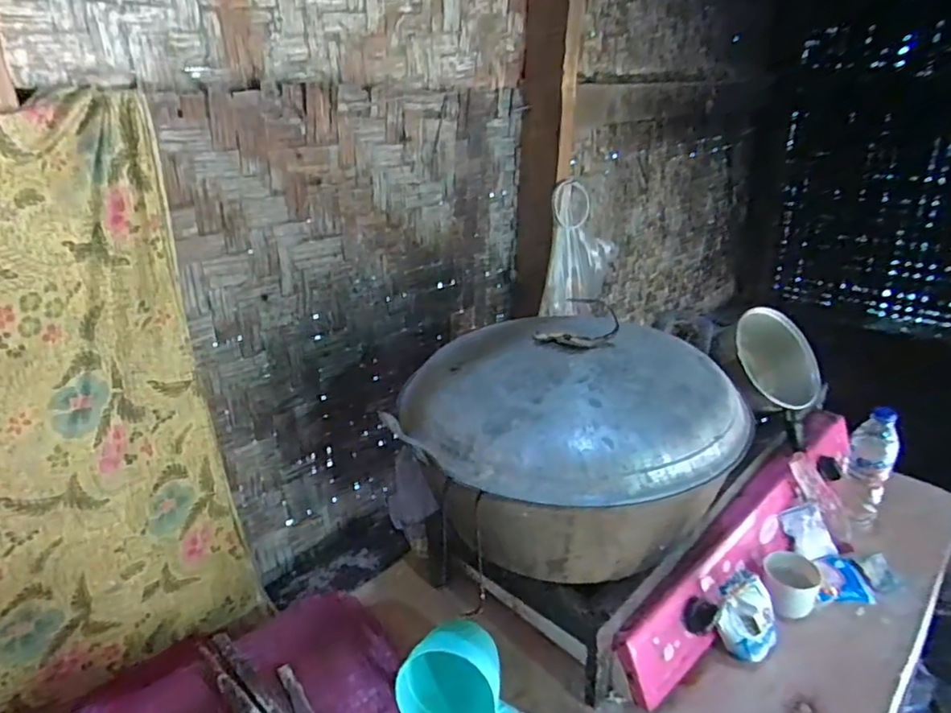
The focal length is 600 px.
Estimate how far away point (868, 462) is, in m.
0.92
